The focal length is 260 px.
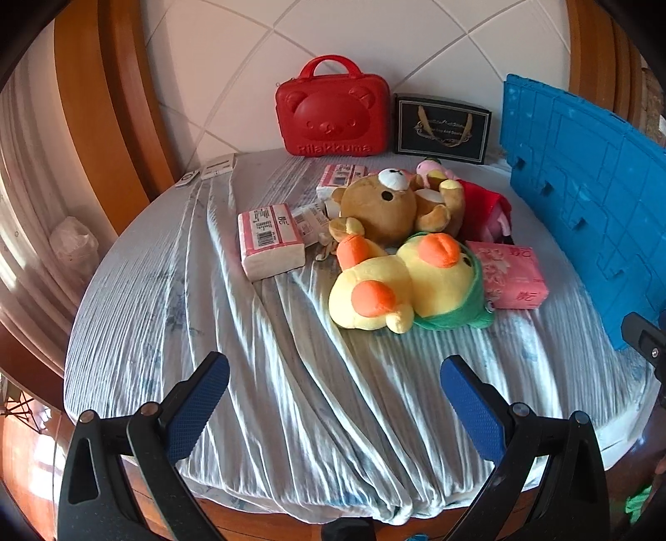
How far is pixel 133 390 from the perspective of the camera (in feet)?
0.818

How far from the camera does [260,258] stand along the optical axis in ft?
1.106

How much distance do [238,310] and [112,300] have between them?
321 mm

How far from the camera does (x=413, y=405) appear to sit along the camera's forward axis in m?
0.221

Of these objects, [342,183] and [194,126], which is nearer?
[342,183]

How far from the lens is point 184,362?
0.278 m

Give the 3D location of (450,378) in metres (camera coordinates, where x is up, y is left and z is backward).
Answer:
(-0.045, -0.055, -0.102)

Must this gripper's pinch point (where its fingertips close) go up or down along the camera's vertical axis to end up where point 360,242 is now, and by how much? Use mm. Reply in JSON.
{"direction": "up", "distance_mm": 77}

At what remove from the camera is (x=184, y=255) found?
42.4 cm

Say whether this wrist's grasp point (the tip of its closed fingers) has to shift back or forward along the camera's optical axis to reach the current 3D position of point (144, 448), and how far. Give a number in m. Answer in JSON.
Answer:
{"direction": "back", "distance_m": 0.084}

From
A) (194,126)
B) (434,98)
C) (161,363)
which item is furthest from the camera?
(194,126)

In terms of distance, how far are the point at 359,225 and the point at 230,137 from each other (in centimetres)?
72.3

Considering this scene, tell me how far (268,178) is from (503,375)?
2.101 ft

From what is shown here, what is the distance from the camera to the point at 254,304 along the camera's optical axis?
1.059 ft

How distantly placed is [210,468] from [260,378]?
0.120 m

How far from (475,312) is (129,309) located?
1.713 feet

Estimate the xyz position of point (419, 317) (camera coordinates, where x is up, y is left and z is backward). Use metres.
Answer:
(-0.037, -0.090, -0.248)

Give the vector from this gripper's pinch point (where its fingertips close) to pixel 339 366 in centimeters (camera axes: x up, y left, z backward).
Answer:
(-5.5, -1.0, -13.0)

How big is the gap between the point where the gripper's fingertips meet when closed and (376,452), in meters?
0.143

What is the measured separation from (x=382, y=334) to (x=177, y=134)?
3.151 ft

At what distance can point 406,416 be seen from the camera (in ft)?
0.710

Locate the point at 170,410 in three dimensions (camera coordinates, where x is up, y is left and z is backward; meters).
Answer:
(-0.044, 0.054, -0.066)

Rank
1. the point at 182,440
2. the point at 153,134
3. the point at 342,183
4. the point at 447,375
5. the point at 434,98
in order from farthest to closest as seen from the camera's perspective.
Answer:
1. the point at 153,134
2. the point at 434,98
3. the point at 342,183
4. the point at 447,375
5. the point at 182,440

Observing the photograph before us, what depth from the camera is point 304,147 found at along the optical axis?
2.077 ft

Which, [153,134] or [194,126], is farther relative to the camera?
[194,126]

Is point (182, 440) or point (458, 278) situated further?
point (458, 278)

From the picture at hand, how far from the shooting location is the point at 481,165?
1.978 ft
